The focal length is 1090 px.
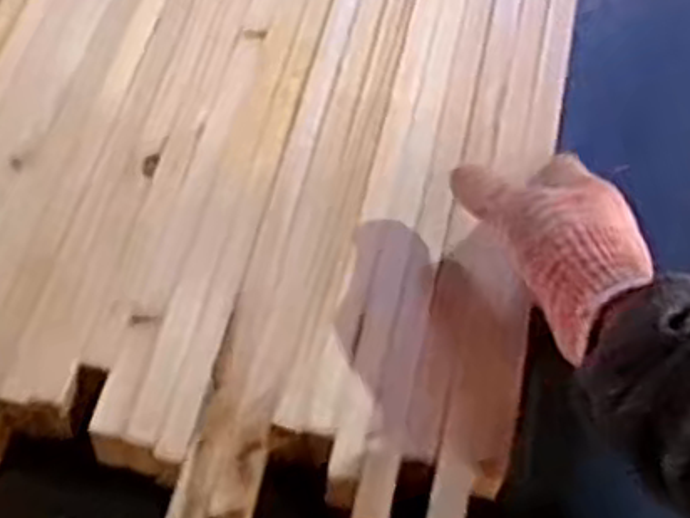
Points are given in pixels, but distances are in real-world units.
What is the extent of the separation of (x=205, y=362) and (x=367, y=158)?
16.9 cm

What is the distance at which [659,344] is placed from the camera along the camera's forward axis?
19.71 inches

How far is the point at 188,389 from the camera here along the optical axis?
0.59 meters

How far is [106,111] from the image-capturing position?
68.1 centimetres

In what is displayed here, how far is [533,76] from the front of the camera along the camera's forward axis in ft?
2.35

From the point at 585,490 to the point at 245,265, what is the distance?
236 mm

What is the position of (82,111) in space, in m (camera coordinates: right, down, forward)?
(-0.166, -0.093, 0.680)

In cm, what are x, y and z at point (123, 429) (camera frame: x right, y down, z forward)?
(-11.7, 9.0, 57.8)

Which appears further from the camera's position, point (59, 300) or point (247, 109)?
point (247, 109)

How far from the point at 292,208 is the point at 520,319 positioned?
0.490 ft

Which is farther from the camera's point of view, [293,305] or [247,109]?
[247,109]

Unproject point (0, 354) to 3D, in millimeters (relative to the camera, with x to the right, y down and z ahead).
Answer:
(-188, 52, 595)

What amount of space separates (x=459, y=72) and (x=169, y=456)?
0.32 meters

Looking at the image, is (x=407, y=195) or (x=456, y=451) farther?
(x=407, y=195)

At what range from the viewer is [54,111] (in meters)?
0.68

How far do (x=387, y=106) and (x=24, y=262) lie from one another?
246 mm

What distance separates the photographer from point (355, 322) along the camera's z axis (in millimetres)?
620

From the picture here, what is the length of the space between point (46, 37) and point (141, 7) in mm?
67

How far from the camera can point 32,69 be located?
2.281ft

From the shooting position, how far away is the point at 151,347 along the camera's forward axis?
60.3 cm

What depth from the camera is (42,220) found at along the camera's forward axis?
643mm
